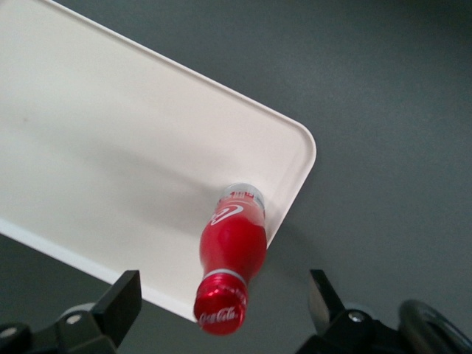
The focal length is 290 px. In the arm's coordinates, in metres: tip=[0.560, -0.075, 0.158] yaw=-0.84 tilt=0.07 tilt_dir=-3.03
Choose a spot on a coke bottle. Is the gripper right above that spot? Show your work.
Coke bottle: at (233, 243)
Where the gripper would land: (223, 266)
Gap right in the image: about 0.004 m
Gap up in the image: about 0.002 m
Image right, in the arm's axes = (cos(yaw), sin(yaw)) = (cos(-0.84), sin(-0.84)) = (0.667, -0.745)
Image up, in the arm's axes = (-sin(yaw), cos(yaw)) = (0.745, 0.667)
Move = gap right * image right + gap up * image up = 0.004 * (0.667, -0.745) + 0.002 * (0.745, 0.667) = (0.004, -0.002) m
New position = tip + move = (0.560, -0.075) + (0.004, -0.002) = (0.564, -0.077) m
Distance to move = sqrt(0.004^2 + (-0.002)^2) = 0.004 m
Lined up (within 0.02 m)? 0.004 < 0.02, so yes
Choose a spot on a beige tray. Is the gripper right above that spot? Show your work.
Beige tray: at (104, 163)
Where the gripper would land: (223, 266)
Gap right in the image: about -0.148 m
Gap up in the image: about 0.041 m
Image right, in the arm's axes = (cos(yaw), sin(yaw)) = (cos(-0.84), sin(-0.84)) = (0.667, -0.745)
Image up, in the arm's axes = (-sin(yaw), cos(yaw)) = (0.745, 0.667)
Move = gap right * image right + gap up * image up = -0.148 * (0.667, -0.745) + 0.041 * (0.745, 0.667) = (-0.068, 0.138) m
New position = tip + move = (0.560, -0.075) + (-0.068, 0.138) = (0.492, 0.063) m
Distance to move = sqrt((-0.068)^2 + 0.138^2) = 0.154 m
Lined up (within 0.02 m)? 0.154 >= 0.02, so no
